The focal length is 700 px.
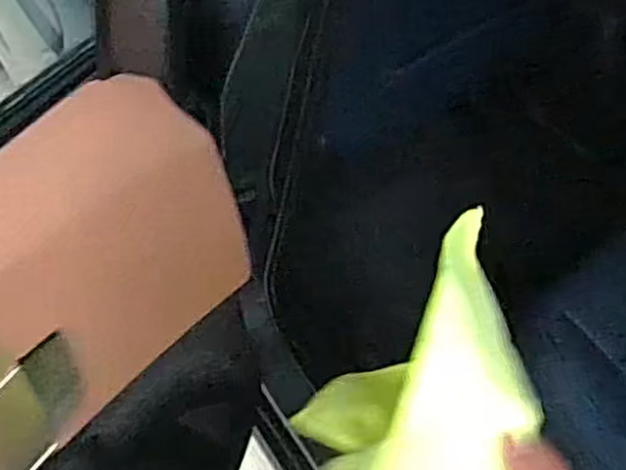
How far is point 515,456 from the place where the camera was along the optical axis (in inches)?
16.97

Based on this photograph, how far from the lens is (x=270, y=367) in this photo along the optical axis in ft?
3.49

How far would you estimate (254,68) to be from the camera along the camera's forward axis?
2.142 ft

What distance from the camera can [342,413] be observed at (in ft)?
2.14

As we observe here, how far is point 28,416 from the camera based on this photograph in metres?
0.42

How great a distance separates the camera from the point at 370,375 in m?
0.68

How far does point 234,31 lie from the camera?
24.67 inches

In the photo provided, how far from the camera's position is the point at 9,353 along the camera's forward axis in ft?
1.27

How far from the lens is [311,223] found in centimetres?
103.7

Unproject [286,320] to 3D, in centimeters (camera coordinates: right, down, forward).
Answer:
(-4.4, 12.5, 106.5)
